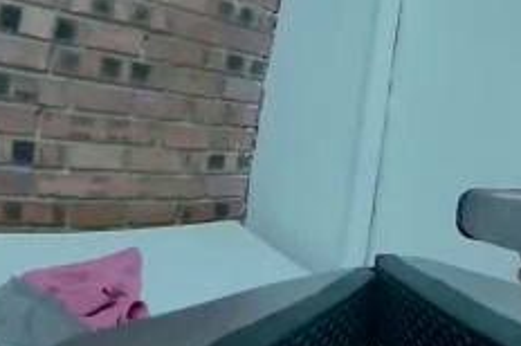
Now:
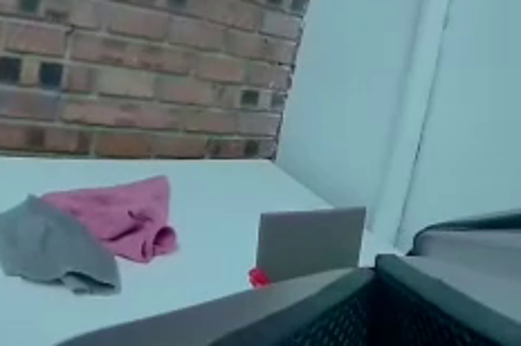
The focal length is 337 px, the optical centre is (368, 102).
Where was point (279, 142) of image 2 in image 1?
[248, 202]
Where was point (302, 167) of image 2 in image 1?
[268, 226]
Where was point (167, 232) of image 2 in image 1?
[139, 306]
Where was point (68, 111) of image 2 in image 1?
[42, 185]
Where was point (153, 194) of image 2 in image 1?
[126, 267]
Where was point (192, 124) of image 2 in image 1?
[161, 191]
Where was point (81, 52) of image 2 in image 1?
[51, 130]
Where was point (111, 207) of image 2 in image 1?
[87, 283]
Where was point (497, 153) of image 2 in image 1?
[445, 209]
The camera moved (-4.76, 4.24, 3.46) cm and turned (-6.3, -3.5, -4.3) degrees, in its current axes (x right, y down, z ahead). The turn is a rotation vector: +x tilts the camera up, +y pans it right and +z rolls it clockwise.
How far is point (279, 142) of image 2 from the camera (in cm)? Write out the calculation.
Same point in image 1: (248, 202)
Lens distortion: too large to triangulate
Depth by eye ≈ 83.6 cm
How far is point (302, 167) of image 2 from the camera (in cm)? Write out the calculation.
Same point in image 1: (268, 226)
Lens distortion: too large to triangulate
Depth by eye ≈ 75.6 cm
